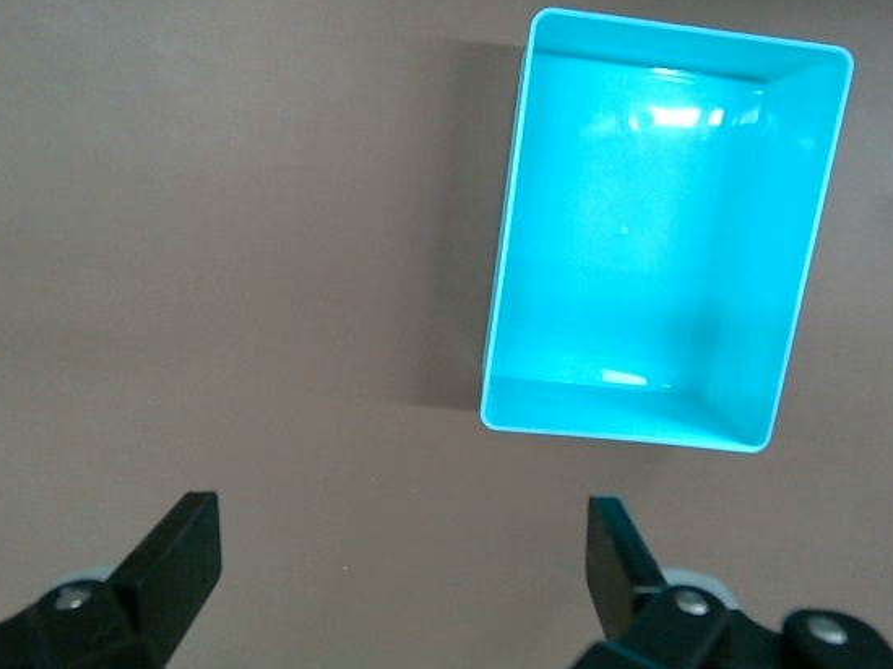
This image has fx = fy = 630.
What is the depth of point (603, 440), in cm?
61.6
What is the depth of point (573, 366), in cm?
60.0
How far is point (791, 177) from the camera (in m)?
0.50
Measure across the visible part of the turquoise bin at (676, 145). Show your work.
Actual size ≈ 32.0 cm
Edges: (636, 440), (692, 28)
Size in the image = √((692 - 636)² + (440 - 28)²) = 416 px
